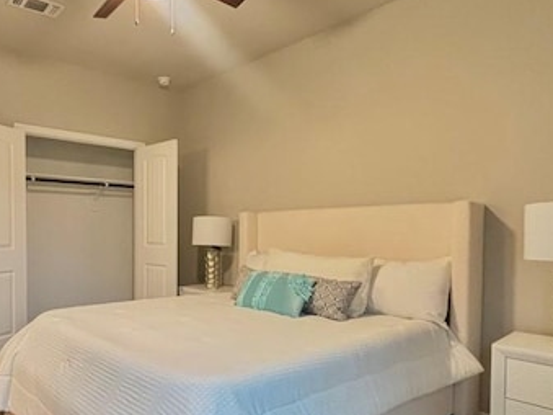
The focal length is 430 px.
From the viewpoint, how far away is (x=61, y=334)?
1924 millimetres

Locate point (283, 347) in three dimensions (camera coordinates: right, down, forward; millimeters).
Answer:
(14, 603, 1848)

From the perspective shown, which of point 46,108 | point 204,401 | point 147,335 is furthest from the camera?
point 46,108

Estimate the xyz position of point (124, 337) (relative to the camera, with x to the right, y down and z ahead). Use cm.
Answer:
(-71, 61, 186)

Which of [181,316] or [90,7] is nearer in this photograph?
[181,316]

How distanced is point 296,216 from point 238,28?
5.28 feet

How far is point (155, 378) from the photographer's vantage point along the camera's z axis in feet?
4.63

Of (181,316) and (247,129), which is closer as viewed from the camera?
(181,316)

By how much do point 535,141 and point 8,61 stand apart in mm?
4068

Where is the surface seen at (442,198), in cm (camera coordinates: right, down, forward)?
(105, -4, 319)

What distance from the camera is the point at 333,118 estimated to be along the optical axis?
374cm

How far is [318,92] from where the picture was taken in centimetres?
384

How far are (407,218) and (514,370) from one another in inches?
43.5

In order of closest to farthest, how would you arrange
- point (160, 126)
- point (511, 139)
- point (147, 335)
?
point (147, 335) → point (511, 139) → point (160, 126)

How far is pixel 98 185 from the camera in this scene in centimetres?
449

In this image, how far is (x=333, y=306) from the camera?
2650 mm

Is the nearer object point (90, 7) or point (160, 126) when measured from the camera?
point (90, 7)

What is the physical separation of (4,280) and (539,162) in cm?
395

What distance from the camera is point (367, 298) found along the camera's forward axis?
2852 millimetres

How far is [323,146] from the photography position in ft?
12.4

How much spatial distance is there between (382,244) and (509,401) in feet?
3.89

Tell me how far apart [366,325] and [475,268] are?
88 centimetres

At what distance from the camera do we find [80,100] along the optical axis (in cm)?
413
